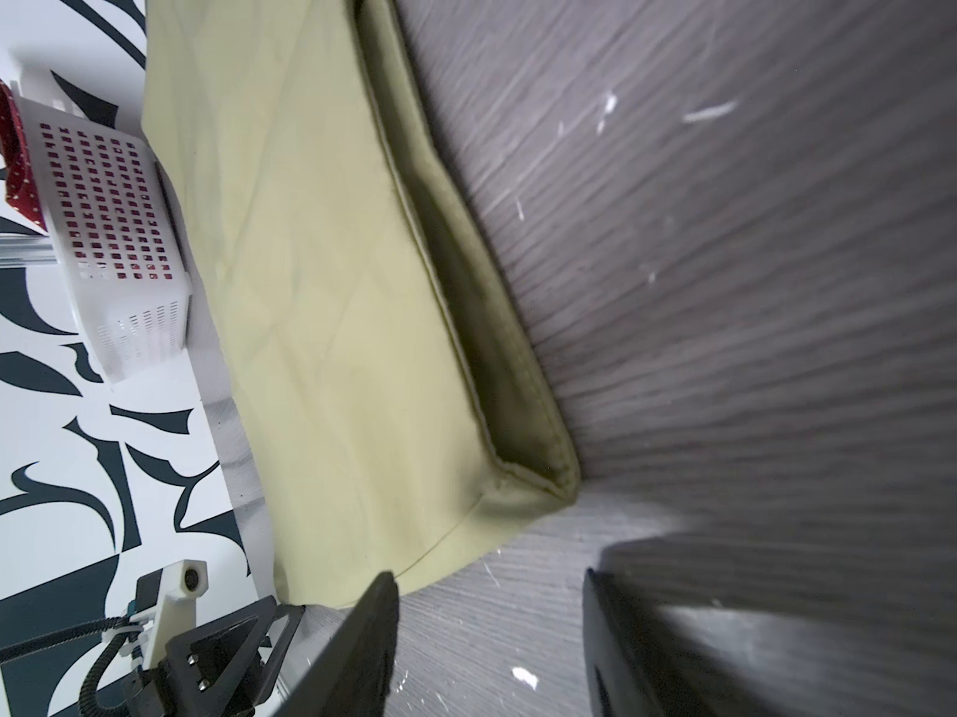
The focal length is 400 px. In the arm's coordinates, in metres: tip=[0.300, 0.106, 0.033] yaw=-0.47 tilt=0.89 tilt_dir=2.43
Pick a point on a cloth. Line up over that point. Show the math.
Cloth: pixel (444, 446)
Going straight down, the gripper lands at: (544, 552)
Gap right in the image ≈ -0.029 m
Gap up in the image ≈ 0.021 m
Image right, in the arm's axes = (cos(yaw), sin(yaw)) = (cos(-0.47), sin(-0.47)) = (0.892, -0.453)
Image up, in the arm's axes = (-sin(yaw), cos(yaw)) = (0.453, 0.892)
Move = gap right × image right + gap up × image up = -0.029 × (0.892, -0.453) + 0.021 × (0.453, 0.892) = (-0.016, 0.032) m
New position = tip + move = (0.300, 0.106) + (-0.016, 0.032) = (0.284, 0.138) m
Distance to move = √((-0.016)² + 0.032²) = 0.036 m
Lined up before the move (within 0.02 m)? 0.036 ≥ 0.02, so no
